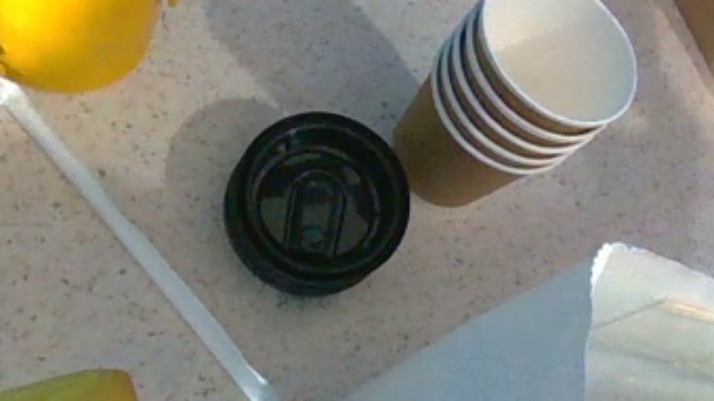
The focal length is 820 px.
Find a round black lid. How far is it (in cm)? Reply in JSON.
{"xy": [318, 192], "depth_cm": 42.7}
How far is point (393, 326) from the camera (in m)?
0.444
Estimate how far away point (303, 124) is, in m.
0.421
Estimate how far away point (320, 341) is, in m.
0.422
